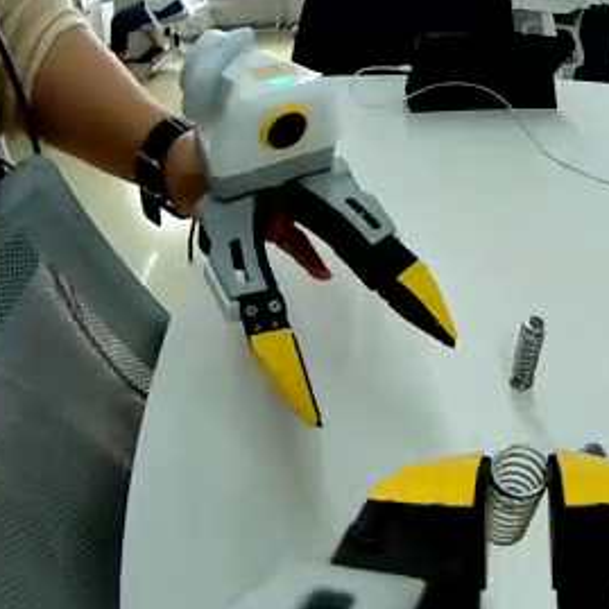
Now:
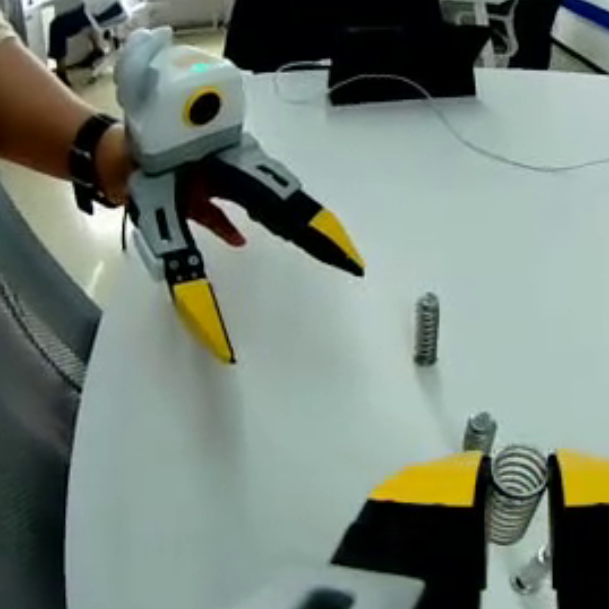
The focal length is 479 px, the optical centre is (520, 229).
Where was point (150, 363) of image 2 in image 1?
[222, 375]
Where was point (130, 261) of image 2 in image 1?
[199, 265]
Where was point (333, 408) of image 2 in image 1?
[424, 433]
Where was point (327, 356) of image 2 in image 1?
[416, 377]
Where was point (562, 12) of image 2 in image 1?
out of view
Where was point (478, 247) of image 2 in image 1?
[569, 267]
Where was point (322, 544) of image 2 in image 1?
hidden
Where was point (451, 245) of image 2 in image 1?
[542, 264]
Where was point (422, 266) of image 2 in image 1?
[513, 285]
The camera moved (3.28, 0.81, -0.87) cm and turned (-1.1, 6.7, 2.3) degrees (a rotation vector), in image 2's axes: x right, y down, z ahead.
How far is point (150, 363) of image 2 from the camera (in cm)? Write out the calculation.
In image 1: (222, 375)
Lens distortion: too large to triangulate
Depth by eye ≈ 24.9 cm
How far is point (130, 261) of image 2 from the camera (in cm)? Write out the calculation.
In image 1: (199, 265)
Lens distortion: too large to triangulate
Depth by eye ≈ 31.5 cm
